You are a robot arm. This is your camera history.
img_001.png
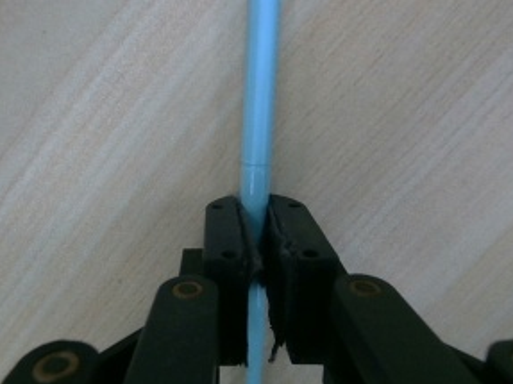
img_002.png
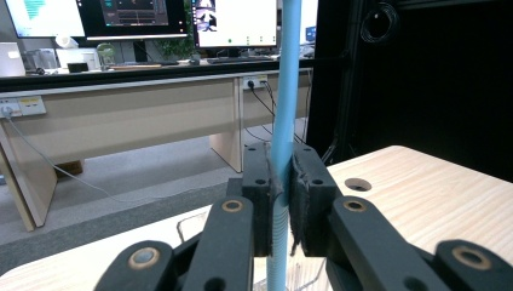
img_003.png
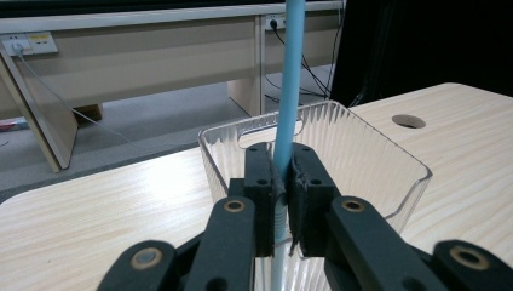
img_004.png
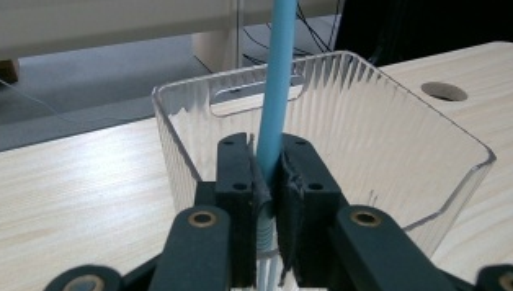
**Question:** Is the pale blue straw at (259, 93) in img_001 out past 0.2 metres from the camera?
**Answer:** no

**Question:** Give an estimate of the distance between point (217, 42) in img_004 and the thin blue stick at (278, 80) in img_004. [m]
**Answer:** 1.792 metres

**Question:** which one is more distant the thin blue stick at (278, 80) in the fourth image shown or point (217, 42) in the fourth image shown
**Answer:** point (217, 42) in the fourth image shown

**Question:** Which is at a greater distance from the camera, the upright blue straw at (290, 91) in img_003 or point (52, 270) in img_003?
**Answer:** point (52, 270) in img_003

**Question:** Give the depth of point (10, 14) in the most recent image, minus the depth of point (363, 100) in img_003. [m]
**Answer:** -0.286 metres

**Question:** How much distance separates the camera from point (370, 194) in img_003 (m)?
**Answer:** 0.189 metres

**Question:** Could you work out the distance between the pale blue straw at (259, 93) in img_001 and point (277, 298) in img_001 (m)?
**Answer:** 0.053 metres

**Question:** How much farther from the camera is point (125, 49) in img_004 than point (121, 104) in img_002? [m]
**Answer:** 0.888 metres

